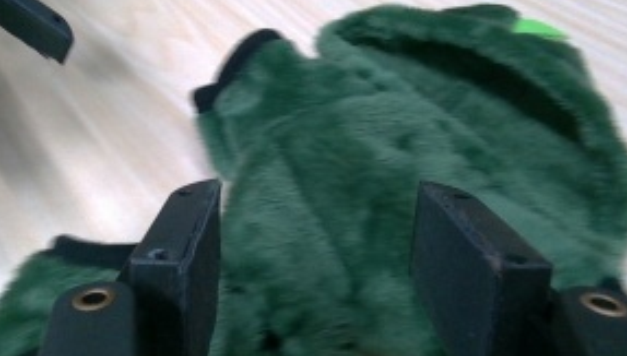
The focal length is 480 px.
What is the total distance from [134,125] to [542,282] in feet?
0.68

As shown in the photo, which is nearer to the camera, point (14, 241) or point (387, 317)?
point (387, 317)

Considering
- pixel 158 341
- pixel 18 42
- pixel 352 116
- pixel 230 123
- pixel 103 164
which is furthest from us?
pixel 18 42

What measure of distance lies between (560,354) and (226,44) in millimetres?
230

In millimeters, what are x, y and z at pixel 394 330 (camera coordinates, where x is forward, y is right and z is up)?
(143, 24, -45)

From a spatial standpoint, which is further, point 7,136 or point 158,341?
point 7,136

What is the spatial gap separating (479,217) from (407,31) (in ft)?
0.47

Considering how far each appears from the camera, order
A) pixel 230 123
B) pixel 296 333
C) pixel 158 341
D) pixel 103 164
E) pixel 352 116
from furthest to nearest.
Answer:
pixel 103 164
pixel 230 123
pixel 352 116
pixel 296 333
pixel 158 341

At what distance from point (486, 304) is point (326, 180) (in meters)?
0.09

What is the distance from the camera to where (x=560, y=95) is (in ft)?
0.61

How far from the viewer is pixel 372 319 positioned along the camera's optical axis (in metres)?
0.15

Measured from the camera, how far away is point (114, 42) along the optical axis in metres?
0.27

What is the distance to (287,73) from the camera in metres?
0.19

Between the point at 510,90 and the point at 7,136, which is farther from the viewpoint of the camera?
the point at 7,136

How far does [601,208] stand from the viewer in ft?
0.61

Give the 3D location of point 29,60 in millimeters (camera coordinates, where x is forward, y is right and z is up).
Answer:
(263, -166, 69)

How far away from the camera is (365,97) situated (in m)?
0.18

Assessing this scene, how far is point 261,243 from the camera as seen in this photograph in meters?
0.15

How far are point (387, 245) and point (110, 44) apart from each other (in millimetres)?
206

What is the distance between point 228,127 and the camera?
19.3 centimetres

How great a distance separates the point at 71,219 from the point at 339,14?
6.93 inches

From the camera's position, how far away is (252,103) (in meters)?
0.19

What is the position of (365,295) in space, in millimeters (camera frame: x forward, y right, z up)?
(150, 16, -37)
